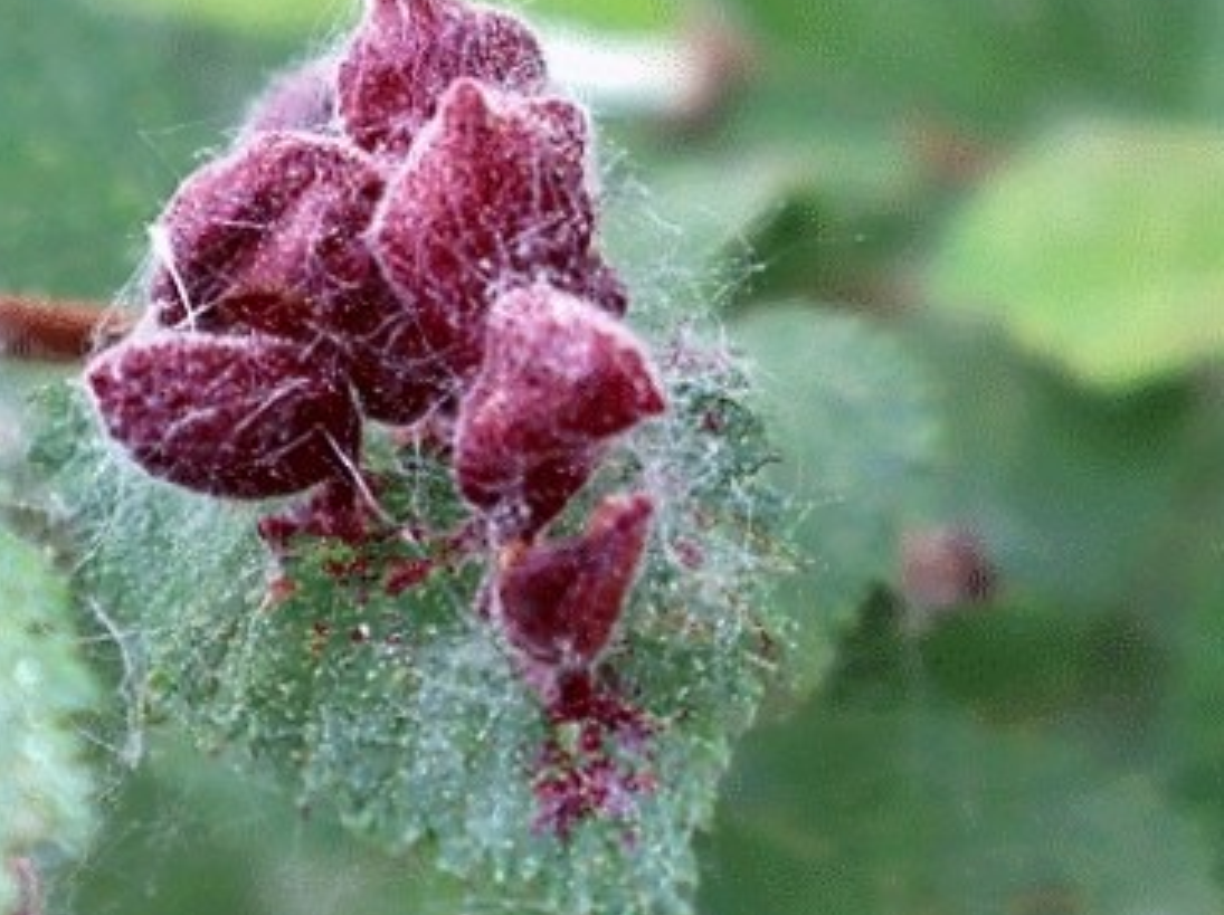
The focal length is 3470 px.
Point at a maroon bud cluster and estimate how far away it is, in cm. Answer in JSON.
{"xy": [404, 310], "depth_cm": 9.5}
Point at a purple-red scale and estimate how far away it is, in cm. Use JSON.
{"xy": [484, 212], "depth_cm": 9.4}
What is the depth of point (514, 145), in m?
0.094
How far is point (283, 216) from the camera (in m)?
0.097
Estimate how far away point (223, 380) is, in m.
0.094
